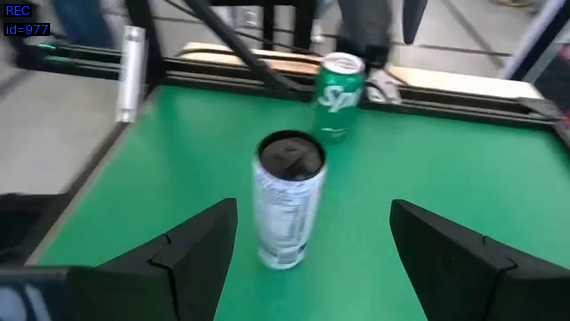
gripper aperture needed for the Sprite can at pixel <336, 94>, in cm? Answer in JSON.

{"estimate_cm": 6.3}

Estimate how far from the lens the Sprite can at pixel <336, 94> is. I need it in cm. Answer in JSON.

{"estimate_cm": 38.4}

